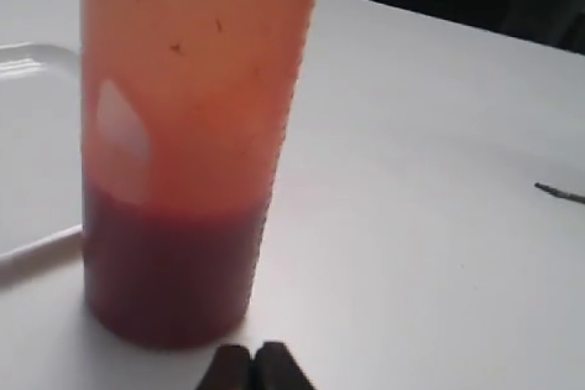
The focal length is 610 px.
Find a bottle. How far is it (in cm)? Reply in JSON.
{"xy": [178, 154], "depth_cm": 17.8}
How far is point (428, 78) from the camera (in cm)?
51.8
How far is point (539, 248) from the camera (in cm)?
33.7
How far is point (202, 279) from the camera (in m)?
0.212
